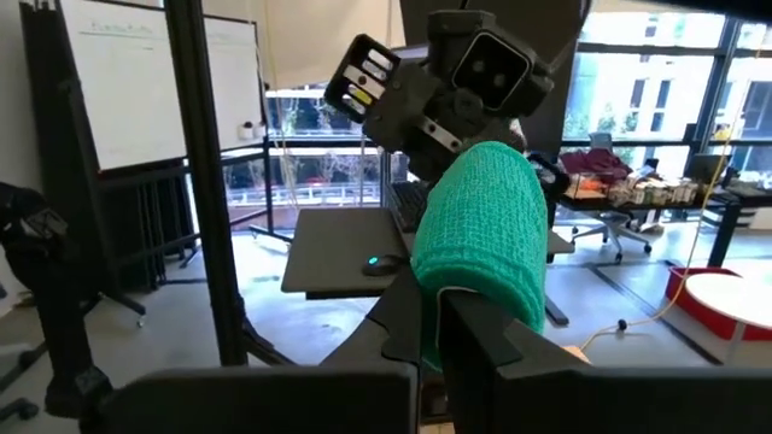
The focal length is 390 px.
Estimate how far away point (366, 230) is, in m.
1.298
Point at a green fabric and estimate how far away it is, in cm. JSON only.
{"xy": [480, 236], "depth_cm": 9.4}
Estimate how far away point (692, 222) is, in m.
3.711
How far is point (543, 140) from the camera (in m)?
3.353
